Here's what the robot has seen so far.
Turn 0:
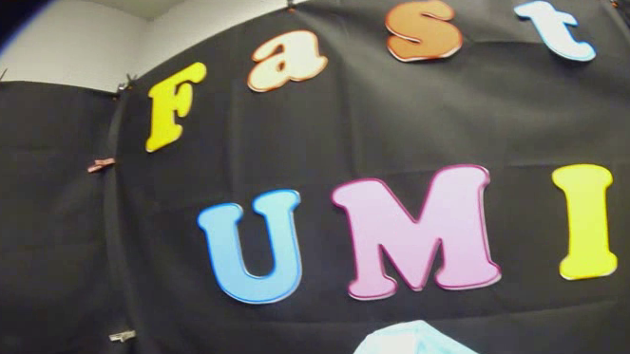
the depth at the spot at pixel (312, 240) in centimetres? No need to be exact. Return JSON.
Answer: {"estimate_cm": 73}
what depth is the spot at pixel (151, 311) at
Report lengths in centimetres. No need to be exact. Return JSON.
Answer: {"estimate_cm": 93}
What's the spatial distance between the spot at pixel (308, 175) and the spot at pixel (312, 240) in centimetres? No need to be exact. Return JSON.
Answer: {"estimate_cm": 18}
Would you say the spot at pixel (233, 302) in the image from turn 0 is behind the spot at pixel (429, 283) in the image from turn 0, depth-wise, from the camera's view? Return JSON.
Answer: {"estimate": true}
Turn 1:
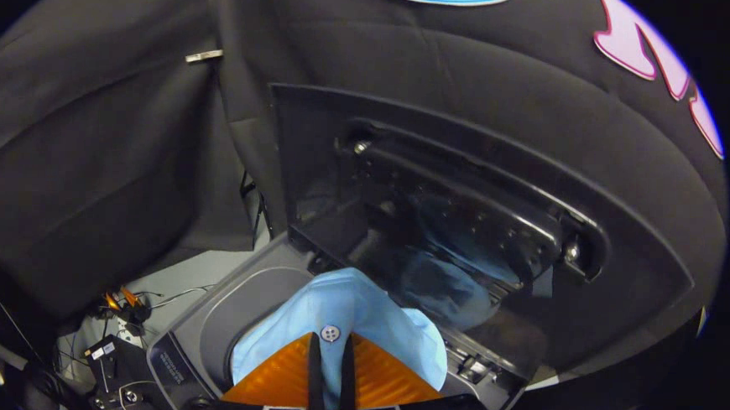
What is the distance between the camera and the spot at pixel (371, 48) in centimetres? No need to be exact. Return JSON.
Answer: {"estimate_cm": 47}
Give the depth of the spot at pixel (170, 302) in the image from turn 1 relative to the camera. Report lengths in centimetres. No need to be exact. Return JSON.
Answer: {"estimate_cm": 79}
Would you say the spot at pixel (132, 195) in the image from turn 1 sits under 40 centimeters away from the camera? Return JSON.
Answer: {"estimate": false}
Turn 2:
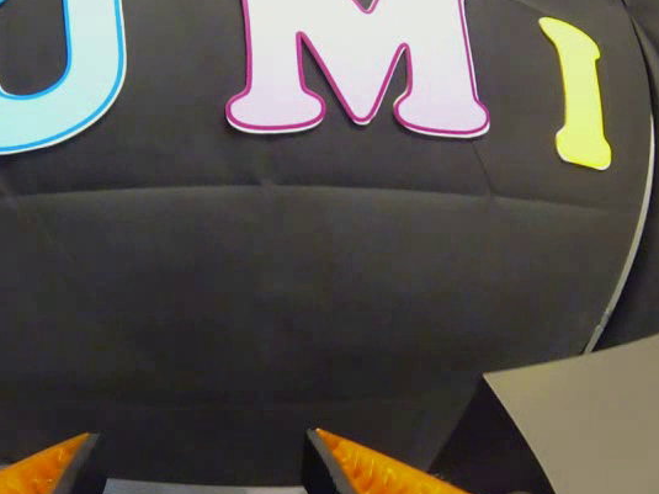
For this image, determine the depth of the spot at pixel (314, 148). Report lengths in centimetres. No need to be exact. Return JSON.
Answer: {"estimate_cm": 47}
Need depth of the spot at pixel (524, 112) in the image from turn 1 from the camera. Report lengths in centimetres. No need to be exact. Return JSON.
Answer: {"estimate_cm": 38}
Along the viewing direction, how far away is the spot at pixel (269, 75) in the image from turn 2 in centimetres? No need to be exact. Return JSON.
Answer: {"estimate_cm": 42}
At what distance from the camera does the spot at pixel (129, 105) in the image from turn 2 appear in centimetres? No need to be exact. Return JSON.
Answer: {"estimate_cm": 39}
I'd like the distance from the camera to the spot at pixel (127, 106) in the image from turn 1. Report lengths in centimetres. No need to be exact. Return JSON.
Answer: {"estimate_cm": 51}
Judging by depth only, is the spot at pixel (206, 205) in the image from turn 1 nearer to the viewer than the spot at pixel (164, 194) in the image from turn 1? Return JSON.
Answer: {"estimate": false}
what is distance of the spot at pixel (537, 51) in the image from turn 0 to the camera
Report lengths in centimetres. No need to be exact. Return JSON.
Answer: {"estimate_cm": 60}
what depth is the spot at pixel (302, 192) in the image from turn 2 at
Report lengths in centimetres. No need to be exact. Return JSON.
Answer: {"estimate_cm": 48}
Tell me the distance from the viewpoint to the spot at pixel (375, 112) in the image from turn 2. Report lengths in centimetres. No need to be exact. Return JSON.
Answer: {"estimate_cm": 47}
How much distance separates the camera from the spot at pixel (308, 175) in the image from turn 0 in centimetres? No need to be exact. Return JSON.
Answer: {"estimate_cm": 76}
